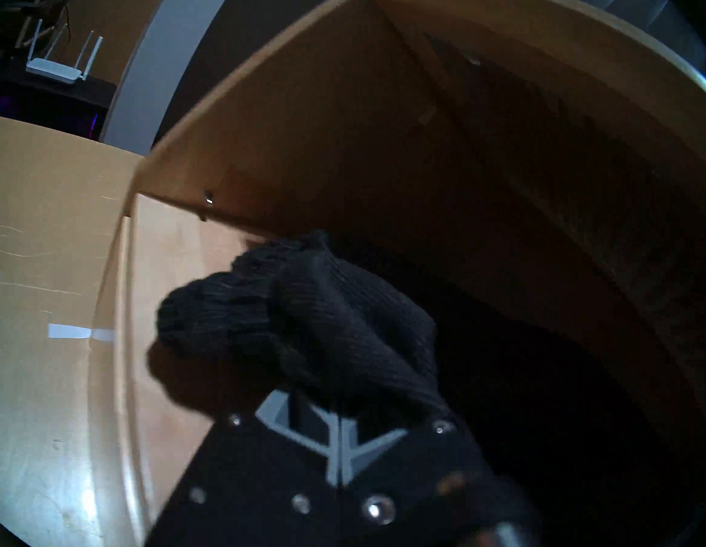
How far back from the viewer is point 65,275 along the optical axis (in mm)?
240

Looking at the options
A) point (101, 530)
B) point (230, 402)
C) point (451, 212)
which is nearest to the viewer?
point (230, 402)

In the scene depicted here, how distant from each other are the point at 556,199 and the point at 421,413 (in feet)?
0.574

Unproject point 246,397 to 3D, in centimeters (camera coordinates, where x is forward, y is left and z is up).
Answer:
(10.9, 4.1, -4.8)

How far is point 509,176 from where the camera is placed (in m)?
0.224

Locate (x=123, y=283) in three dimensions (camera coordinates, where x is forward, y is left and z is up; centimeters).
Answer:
(12.2, 10.4, -0.4)

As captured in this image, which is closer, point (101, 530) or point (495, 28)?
point (495, 28)

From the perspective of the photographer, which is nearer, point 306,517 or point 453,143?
point 306,517

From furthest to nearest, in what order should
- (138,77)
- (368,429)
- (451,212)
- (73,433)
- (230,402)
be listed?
(138,77), (451,212), (73,433), (230,402), (368,429)

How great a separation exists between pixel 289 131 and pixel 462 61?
9.7 centimetres

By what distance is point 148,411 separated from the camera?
8.7cm

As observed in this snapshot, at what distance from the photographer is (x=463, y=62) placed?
4.82 inches

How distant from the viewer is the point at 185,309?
9.1 centimetres

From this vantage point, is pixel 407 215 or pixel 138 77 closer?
pixel 407 215

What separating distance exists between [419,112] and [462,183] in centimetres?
9.8

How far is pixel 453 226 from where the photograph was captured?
12.58 inches

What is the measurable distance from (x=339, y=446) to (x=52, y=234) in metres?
0.375

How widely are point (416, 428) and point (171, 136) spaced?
172mm

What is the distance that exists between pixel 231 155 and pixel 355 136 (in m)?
0.078

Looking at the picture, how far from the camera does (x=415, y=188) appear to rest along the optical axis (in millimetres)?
247

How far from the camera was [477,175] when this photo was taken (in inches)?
10.54

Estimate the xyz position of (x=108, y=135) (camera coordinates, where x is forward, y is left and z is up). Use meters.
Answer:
(1.065, 1.036, 0.597)

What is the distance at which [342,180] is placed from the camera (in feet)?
0.687
